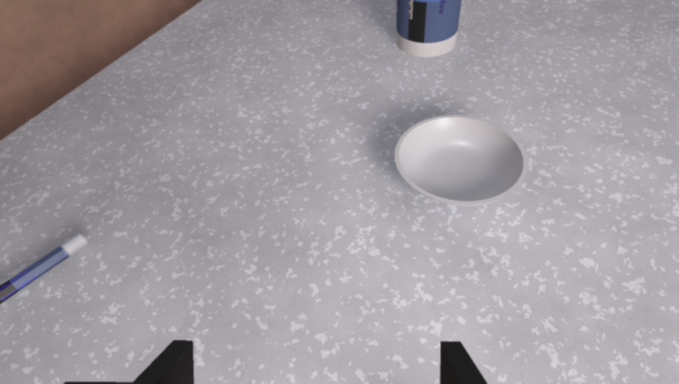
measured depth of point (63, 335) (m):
0.269
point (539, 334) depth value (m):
0.248
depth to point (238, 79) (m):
0.440
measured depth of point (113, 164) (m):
0.370
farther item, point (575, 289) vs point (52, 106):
point (52, 106)
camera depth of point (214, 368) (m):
0.249
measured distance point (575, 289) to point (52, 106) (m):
0.469
